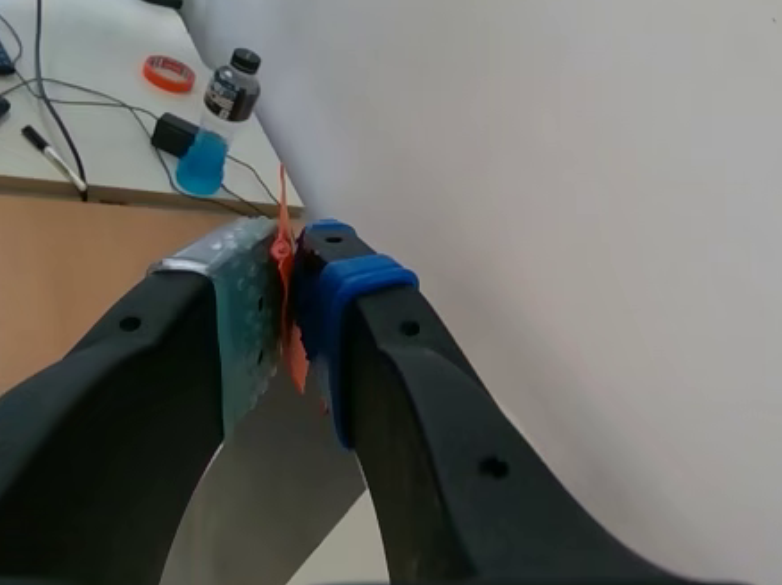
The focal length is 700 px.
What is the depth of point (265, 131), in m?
1.271
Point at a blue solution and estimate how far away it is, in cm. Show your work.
Position in the image: (202, 166)
Opposite edges: (196, 195), (207, 130)
Size in pixels = √((207 - 196)² + (195 - 130)²) = 66 px
Actual size ≈ 9.6 cm
Depth = focal length · actual size / size in pixels = 700 · 9.6 / 66 = 101.8 cm
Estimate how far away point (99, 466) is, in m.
0.075
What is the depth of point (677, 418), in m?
0.635
